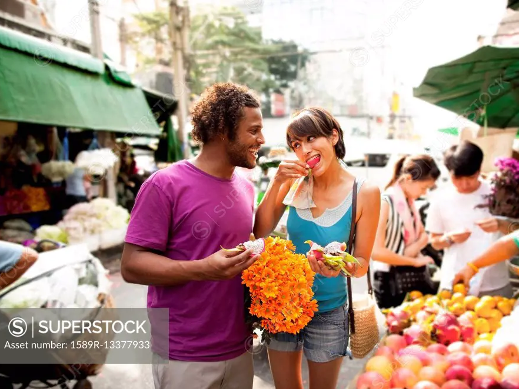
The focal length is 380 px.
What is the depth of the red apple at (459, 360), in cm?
214.6
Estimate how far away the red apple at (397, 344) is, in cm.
243.2
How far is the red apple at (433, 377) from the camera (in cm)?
204.3
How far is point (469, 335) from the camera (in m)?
2.510
